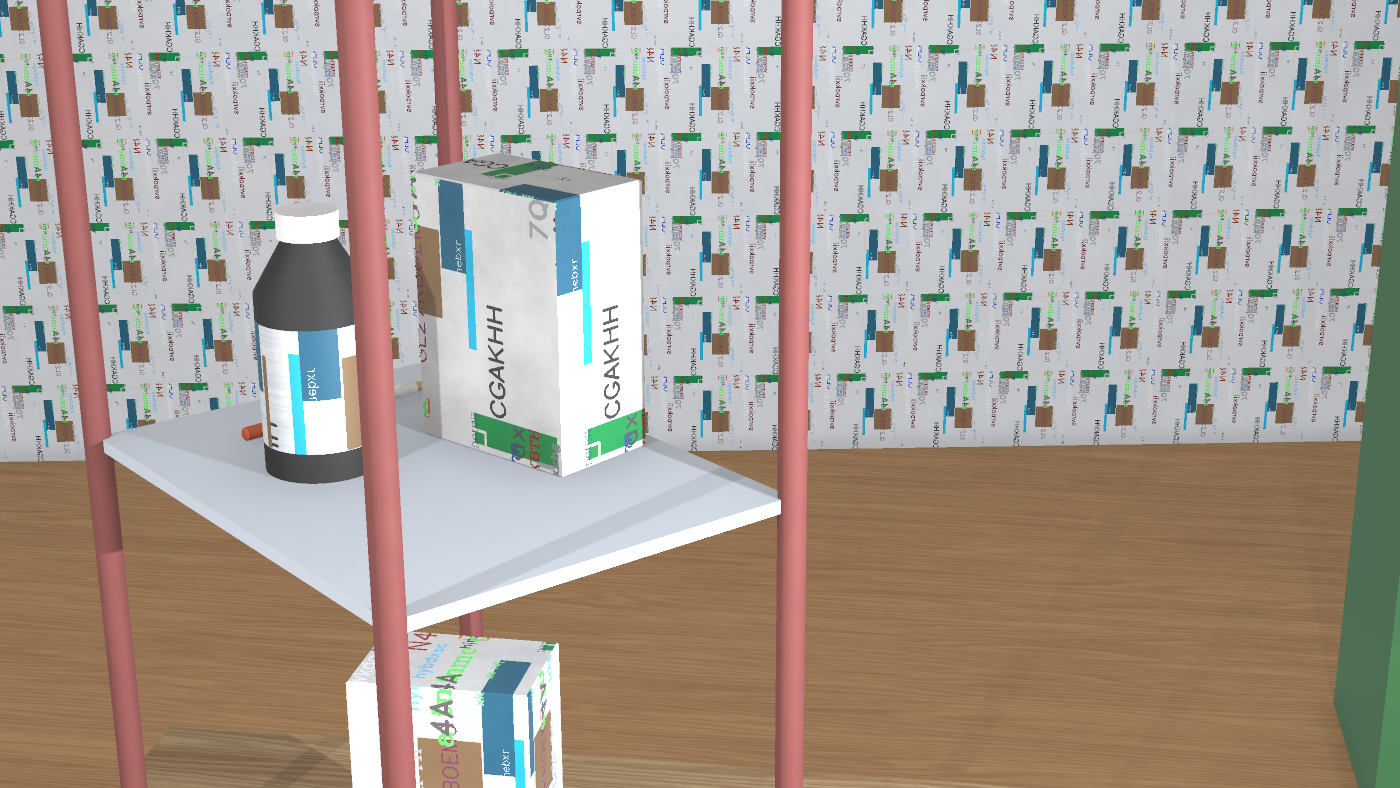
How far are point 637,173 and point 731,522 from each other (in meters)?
2.856

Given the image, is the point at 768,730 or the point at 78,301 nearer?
the point at 78,301

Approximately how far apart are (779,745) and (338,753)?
0.391 metres

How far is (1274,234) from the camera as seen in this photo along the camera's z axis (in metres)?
3.844

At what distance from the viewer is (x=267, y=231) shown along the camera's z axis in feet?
12.396

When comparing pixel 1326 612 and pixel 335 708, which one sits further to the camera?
pixel 1326 612

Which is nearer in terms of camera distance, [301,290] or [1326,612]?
[301,290]

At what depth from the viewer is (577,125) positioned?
373.4 centimetres

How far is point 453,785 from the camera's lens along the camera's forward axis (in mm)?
1048

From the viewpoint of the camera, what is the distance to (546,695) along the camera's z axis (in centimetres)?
106.2

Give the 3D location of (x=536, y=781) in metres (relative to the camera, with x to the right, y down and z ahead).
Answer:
(-0.084, 0.199, 1.051)

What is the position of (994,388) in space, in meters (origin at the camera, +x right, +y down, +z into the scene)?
(0.564, -0.011, 3.923)

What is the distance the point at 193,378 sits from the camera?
386.4cm

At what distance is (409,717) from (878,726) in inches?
82.26

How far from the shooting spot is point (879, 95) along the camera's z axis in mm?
3735

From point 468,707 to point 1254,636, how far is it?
2.343 meters

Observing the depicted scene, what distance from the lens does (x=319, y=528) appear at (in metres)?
0.938

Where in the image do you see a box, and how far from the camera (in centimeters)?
[531, 310], 98.2 centimeters
